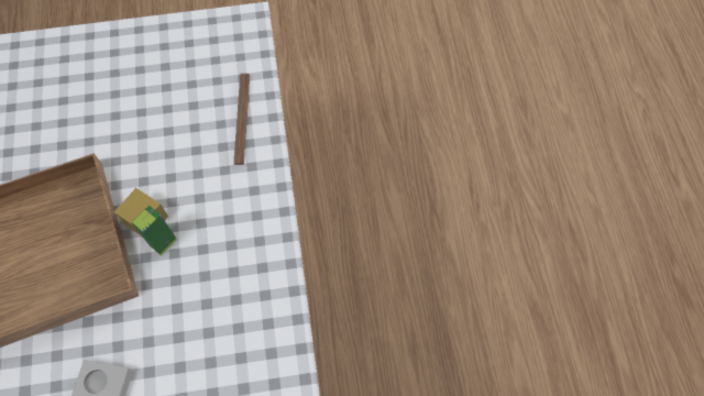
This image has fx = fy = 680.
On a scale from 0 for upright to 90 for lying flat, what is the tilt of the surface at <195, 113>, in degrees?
90 degrees
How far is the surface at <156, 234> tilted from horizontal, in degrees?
90 degrees
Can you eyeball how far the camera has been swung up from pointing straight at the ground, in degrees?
24 degrees
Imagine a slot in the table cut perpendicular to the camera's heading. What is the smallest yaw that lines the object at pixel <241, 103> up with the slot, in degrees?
90 degrees
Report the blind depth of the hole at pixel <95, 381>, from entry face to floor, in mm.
7 mm
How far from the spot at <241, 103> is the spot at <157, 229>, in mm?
205 mm
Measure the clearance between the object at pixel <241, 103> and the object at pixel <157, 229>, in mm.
111 mm
